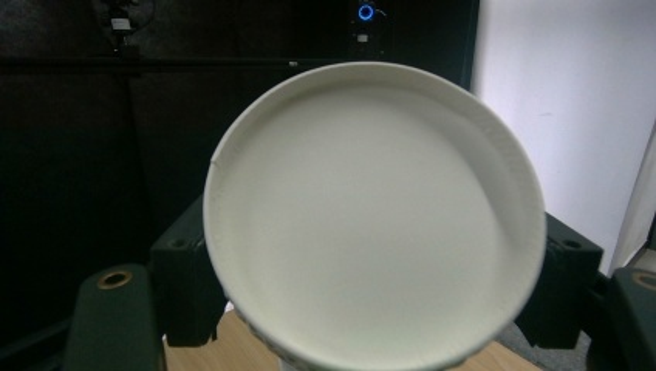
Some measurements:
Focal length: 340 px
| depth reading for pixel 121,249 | 1.128 m |
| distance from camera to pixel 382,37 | 1.345 m |
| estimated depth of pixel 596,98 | 1.291 m |
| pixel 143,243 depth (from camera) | 1.167 m |
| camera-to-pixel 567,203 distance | 1.476 m |
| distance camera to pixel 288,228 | 0.081 m |
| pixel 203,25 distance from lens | 1.114 m |
